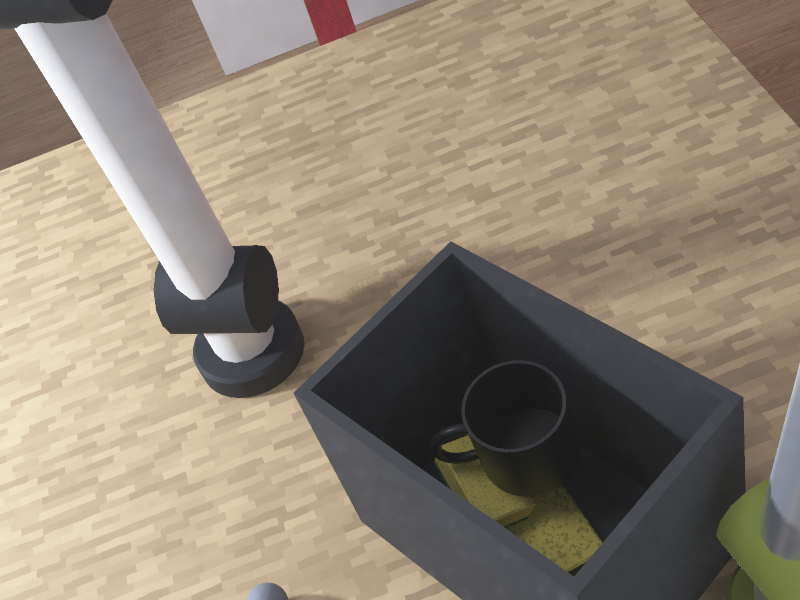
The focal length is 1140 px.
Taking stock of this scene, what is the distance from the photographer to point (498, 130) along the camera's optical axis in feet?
4.703

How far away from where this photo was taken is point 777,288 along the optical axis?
46.34 inches

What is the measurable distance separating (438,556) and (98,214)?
0.760 m

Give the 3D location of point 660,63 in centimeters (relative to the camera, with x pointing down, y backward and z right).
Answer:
(-29.9, -144.2, 32.9)

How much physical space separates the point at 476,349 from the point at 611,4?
654 mm

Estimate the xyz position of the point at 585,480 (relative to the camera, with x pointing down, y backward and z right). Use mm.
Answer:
(171, -1084, 176)

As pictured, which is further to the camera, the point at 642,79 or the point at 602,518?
the point at 642,79

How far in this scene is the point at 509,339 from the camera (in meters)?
1.054

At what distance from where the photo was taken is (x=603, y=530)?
1.046 metres

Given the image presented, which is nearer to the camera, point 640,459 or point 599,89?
point 640,459

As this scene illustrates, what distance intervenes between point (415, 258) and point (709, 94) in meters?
0.414

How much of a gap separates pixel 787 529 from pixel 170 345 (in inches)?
29.89

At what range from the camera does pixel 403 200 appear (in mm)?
1393

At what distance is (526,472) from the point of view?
0.968m

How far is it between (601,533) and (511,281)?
0.256m

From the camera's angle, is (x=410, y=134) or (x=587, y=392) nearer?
(x=587, y=392)

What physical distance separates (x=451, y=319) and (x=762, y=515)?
1.111 feet

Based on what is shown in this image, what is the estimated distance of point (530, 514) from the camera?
1.046 meters

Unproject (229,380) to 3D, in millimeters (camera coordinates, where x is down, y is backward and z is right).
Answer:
(87, -1229, -184)

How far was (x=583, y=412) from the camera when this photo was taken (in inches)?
41.27

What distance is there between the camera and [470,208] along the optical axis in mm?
1357

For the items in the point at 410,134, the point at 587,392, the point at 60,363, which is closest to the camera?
the point at 587,392

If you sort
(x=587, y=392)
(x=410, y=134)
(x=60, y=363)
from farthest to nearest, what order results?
(x=410, y=134)
(x=60, y=363)
(x=587, y=392)
